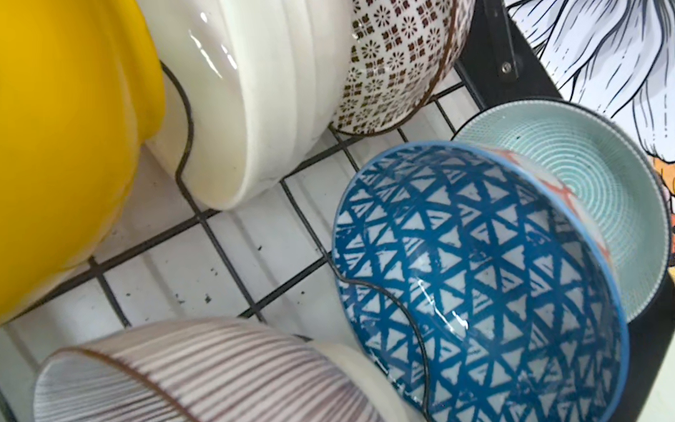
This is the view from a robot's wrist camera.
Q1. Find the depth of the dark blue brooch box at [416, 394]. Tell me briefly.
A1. This photo doesn't show any dark blue brooch box.

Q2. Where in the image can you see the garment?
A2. This photo doesn't show any garment.

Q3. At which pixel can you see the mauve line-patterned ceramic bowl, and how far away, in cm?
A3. [240, 408], 9.7 cm

